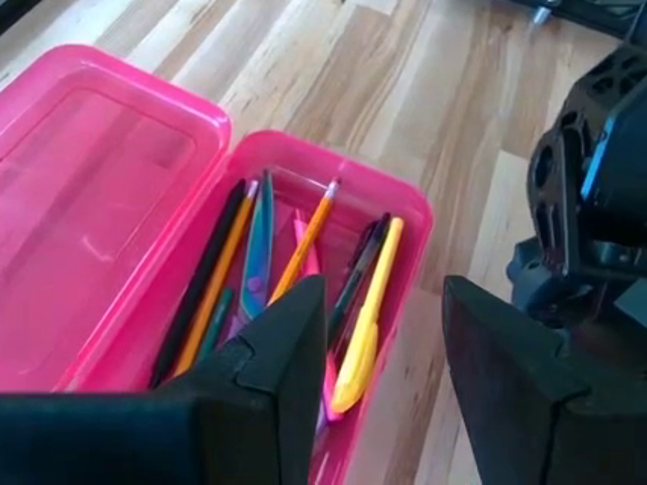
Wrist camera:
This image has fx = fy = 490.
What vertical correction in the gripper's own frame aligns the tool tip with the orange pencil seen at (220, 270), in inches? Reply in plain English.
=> The TCP, moving up or down in the tool frame to center on the orange pencil seen at (220, 270), needs to go 3.3in down.
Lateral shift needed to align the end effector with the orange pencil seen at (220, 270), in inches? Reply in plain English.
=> The side offset from the fingertips to the orange pencil seen at (220, 270) works out to 3.6in left.
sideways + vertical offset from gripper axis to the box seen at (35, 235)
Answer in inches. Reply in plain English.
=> The in-plane displacement from the gripper axis to the box seen at (35, 235) amounts to 8.4in left and 2.5in down.
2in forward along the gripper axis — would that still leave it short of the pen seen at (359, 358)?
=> Yes.
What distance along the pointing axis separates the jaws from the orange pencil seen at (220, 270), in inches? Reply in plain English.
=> For the fingertips to be even with the orange pencil seen at (220, 270), the arm must advance 7.4in.
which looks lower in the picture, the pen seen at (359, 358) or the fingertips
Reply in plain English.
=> In the picture, the pen seen at (359, 358) appears lower than the fingertips.
